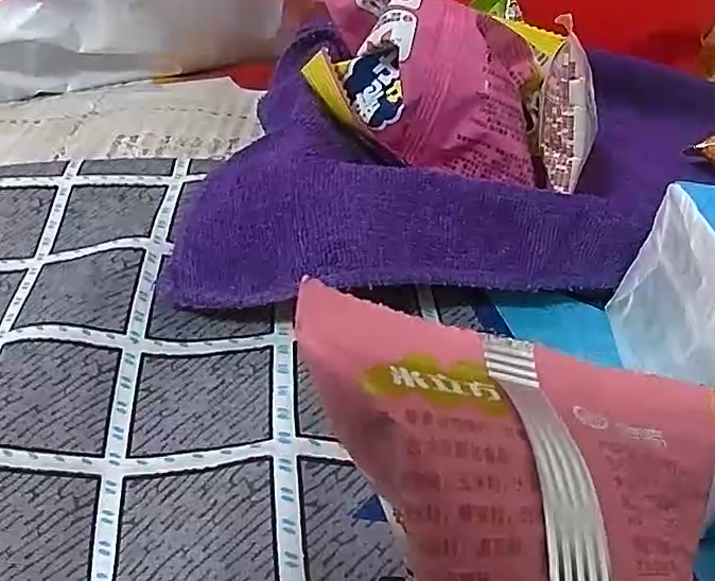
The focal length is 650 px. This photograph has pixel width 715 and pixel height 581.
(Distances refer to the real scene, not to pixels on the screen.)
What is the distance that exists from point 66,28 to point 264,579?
30.2 cm

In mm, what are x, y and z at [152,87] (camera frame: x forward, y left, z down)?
(324, 112, -110)

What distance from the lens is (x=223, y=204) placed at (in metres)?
0.187

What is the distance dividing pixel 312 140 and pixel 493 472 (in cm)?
13.5

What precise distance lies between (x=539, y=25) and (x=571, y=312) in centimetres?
22.2

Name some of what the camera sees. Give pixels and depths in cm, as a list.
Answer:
- upright pink pack (526, 544): 7.3 cm

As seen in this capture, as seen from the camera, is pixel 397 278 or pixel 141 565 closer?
pixel 141 565

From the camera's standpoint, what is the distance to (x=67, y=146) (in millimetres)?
269

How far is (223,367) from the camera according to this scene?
0.167 metres

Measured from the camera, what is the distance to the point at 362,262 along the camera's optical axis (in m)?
0.168

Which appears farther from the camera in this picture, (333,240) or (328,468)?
(333,240)

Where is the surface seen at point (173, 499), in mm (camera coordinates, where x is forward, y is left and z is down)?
(135, 42, 43)

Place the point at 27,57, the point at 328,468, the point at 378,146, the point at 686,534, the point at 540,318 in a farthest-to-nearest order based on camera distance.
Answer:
1. the point at 27,57
2. the point at 378,146
3. the point at 540,318
4. the point at 328,468
5. the point at 686,534

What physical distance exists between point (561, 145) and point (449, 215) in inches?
2.55

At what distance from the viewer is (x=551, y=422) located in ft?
0.275

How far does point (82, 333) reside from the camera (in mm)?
170

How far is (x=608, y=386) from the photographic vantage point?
9.1 centimetres

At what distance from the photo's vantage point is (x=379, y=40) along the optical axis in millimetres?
201
